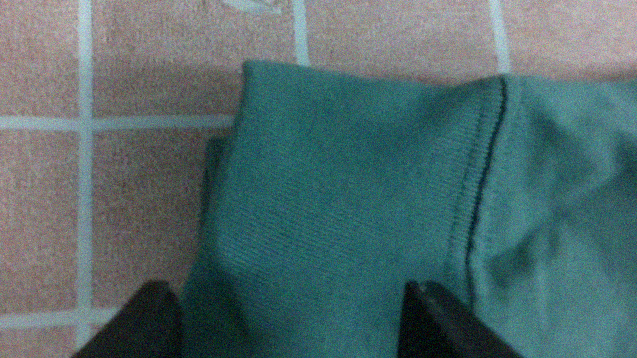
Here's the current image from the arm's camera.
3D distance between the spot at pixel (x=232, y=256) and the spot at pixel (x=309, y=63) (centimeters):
4.9
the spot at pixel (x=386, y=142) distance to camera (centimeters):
14.3
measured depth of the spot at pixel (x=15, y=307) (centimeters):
13.2
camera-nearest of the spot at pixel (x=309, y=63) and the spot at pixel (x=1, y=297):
spot at pixel (x=1, y=297)
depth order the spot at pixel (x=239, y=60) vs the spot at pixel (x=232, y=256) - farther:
spot at pixel (x=239, y=60)
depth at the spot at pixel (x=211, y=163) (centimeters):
14.4
